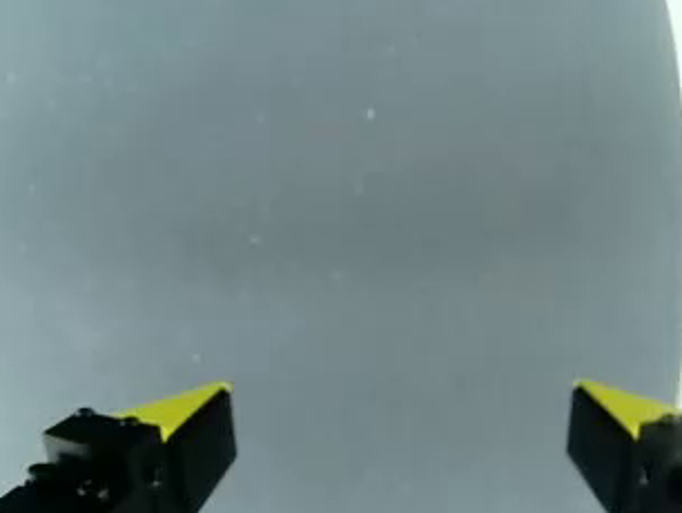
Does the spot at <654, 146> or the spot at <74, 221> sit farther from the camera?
The spot at <74, 221>
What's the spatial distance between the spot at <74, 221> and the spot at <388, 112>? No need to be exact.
27 cm
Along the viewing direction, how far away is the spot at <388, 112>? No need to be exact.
32 cm
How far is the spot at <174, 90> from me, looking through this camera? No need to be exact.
34 cm
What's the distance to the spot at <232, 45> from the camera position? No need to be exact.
33 cm
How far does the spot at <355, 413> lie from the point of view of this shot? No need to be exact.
34 cm
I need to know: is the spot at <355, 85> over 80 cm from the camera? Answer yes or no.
No
